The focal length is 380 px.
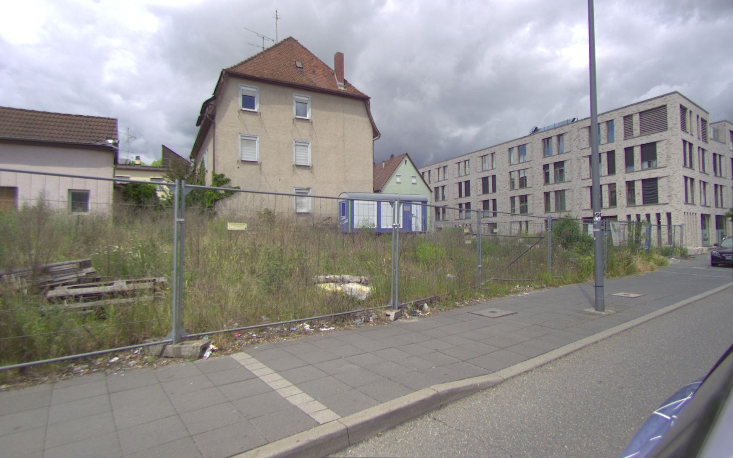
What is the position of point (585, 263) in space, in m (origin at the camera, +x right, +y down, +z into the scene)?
(7.21, 1.19, 12.22)

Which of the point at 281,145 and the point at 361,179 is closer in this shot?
the point at 281,145

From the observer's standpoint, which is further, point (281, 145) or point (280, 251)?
point (281, 145)

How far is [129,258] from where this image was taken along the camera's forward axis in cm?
671

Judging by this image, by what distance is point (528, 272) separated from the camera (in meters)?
11.5

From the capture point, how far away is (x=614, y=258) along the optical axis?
43.7 ft

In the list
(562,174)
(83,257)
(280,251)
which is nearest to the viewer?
(83,257)

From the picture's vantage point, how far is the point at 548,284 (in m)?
11.0

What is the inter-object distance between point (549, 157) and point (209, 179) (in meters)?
40.7

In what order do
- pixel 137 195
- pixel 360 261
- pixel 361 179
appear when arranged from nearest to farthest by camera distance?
1. pixel 360 261
2. pixel 137 195
3. pixel 361 179

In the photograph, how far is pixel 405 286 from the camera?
28.0ft

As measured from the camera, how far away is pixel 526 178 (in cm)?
5070

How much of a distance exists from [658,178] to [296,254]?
41.8 meters

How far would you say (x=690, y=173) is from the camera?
36037 millimetres

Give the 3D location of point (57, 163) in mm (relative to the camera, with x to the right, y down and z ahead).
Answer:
(-12449, -2428, 15516)

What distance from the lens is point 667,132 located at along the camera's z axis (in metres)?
35.9

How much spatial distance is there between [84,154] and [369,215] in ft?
47.1

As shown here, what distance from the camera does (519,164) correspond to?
51.4 meters

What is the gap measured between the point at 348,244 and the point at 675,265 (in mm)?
16518

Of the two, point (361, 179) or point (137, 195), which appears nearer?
point (137, 195)

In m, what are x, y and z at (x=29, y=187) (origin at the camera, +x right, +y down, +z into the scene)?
(-13.25, -1.41, 15.10)

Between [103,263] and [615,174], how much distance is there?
46.6m

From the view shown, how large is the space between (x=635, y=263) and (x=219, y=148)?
2085cm
